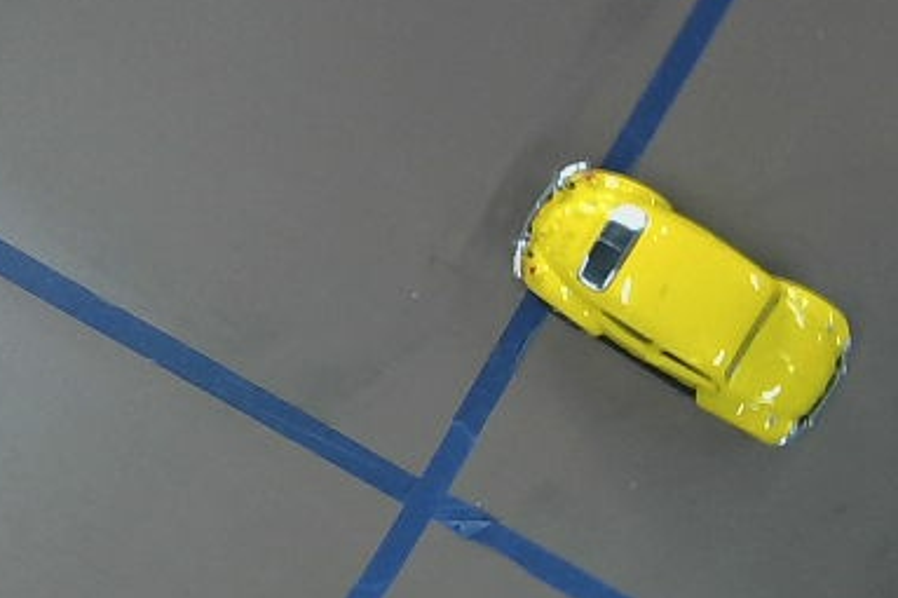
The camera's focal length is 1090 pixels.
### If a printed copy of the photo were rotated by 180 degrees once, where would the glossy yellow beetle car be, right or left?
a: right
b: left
b

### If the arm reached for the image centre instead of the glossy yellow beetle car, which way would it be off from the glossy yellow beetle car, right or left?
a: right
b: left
b

